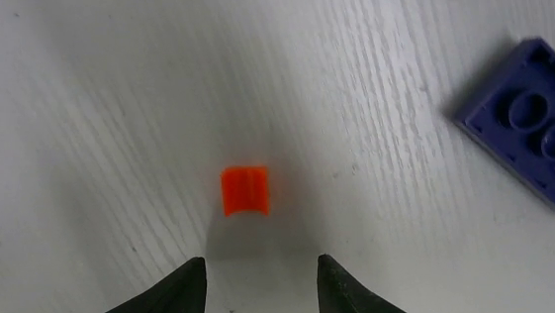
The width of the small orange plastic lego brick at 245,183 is 1.7 cm.
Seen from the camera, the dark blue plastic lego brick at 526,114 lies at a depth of 12.6 cm.
